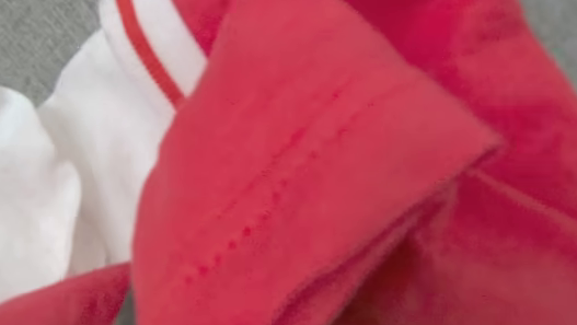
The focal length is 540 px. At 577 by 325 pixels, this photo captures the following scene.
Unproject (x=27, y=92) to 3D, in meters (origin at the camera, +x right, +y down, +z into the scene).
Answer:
(-0.066, -0.018, 0.127)

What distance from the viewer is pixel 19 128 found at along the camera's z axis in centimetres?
10.3

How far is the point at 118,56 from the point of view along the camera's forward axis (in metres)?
0.104

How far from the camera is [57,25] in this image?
130 millimetres

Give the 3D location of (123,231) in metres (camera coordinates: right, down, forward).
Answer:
(-0.035, 0.014, 0.107)

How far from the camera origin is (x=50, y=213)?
0.102 meters

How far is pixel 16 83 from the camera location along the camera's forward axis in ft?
0.421

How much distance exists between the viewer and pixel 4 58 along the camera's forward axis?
130mm

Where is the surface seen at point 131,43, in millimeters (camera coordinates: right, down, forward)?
(-30, -23, 101)

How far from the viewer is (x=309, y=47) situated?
0.080 meters

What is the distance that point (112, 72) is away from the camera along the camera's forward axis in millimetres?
108

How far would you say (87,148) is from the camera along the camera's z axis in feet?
0.355
